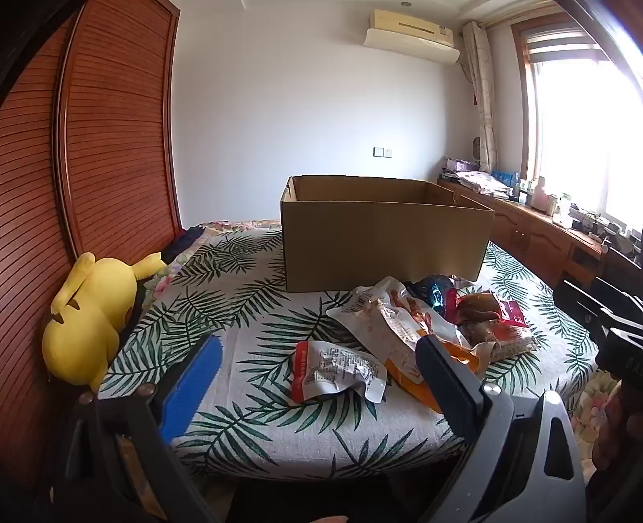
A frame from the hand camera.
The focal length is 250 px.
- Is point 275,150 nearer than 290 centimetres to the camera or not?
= Yes
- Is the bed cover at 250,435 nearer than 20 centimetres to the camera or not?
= Yes
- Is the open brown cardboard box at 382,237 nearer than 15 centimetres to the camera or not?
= No
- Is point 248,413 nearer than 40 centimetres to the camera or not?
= Yes
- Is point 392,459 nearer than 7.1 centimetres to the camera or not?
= No
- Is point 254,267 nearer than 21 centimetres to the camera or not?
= No
